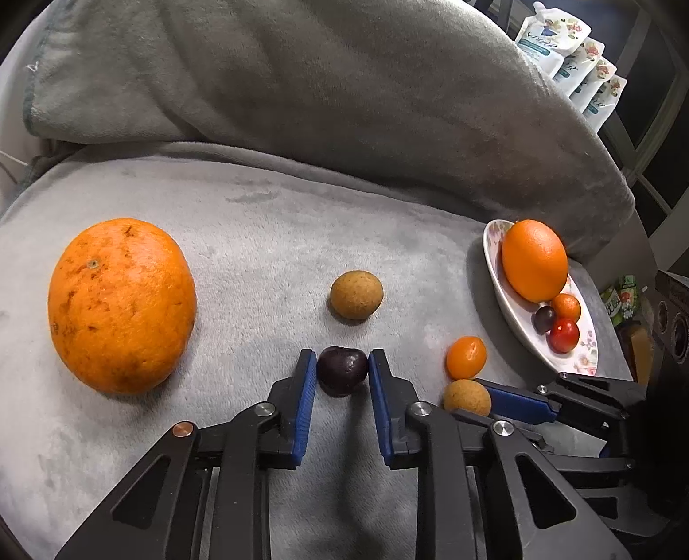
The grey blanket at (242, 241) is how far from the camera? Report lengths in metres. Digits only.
0.155
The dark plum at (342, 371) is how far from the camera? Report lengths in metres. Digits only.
0.116
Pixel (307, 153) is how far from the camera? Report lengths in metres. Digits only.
0.214
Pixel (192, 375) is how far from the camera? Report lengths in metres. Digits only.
0.104
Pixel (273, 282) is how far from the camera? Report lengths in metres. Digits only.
0.147
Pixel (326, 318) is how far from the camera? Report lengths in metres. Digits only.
0.145
